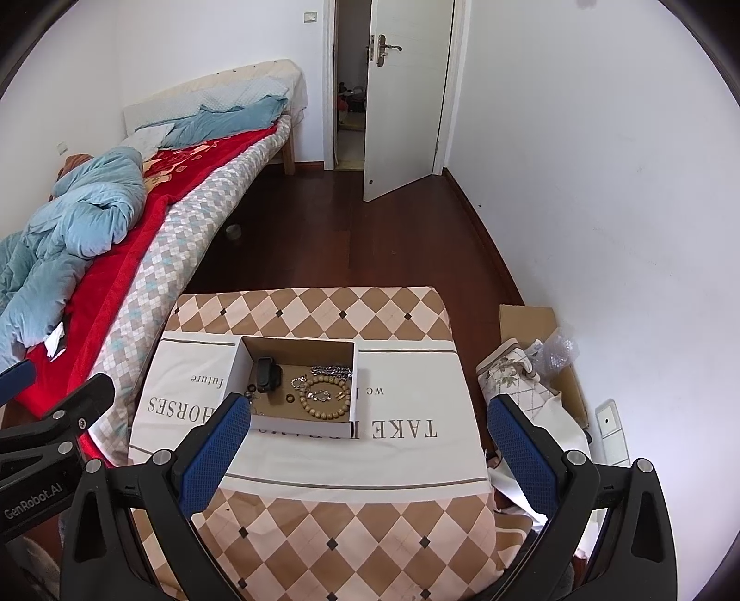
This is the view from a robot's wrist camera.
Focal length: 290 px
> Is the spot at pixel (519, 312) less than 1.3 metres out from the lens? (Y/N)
Y.
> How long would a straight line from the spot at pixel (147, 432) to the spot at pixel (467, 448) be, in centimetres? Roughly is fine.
~52 centimetres.
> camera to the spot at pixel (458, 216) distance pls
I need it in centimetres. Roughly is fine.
~167 centimetres.
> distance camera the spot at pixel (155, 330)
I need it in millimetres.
~518 millimetres.
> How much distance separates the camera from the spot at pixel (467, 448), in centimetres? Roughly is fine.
~37 centimetres.
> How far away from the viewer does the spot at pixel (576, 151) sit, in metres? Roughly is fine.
~0.64 metres.
